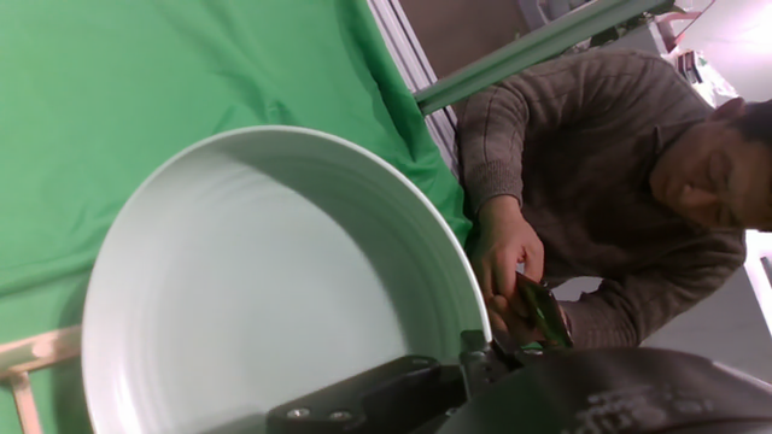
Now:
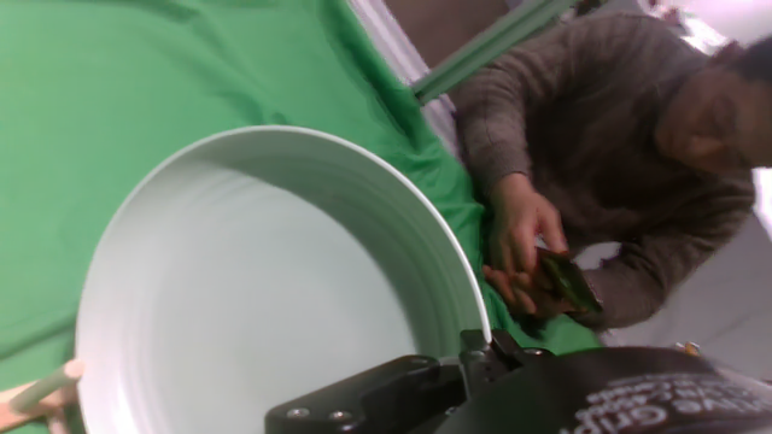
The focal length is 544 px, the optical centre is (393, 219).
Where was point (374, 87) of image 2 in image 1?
[380, 89]
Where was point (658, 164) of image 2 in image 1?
[649, 207]
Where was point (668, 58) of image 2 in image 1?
[674, 104]
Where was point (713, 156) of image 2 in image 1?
[705, 207]
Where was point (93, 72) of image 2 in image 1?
[95, 33]
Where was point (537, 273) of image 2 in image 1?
[514, 298]
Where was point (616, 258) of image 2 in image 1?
[596, 293]
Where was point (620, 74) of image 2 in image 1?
[626, 112]
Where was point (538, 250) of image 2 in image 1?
[518, 275]
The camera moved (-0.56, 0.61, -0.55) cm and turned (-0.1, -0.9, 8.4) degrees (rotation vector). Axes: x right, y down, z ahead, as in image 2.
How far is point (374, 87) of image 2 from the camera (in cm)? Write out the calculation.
Match in image 1: (380, 89)
Lens distortion: small
Corrected for the turn = (380, 89) rotated by (0.1, 0.9, -8.4) degrees = (370, 91)
Disparity in x = 370 - 374 = -4 px, too small to triangulate
Depth by eye ~ 69.8 cm
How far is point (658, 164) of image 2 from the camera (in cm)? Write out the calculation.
Match in image 1: (649, 207)
Lens distortion: small
Corrected for the turn = (649, 207) rotated by (0.1, 0.9, -8.4) degrees = (655, 168)
Disparity in y = 168 - 164 = 4 px, too small to triangulate
Depth by eye ~ 91.0 cm
